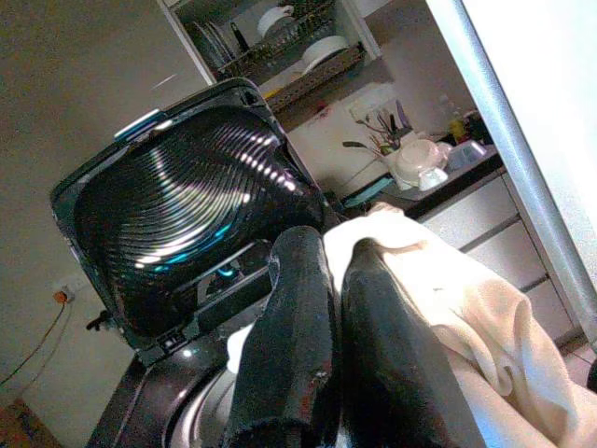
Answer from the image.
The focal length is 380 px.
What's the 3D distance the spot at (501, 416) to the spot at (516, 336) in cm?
1.8 cm
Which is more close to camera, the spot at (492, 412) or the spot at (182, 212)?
the spot at (492, 412)
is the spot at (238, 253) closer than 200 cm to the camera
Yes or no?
yes
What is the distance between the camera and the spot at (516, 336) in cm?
8.5 cm
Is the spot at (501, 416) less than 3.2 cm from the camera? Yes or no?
no
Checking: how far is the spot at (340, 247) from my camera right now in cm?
8.6 cm
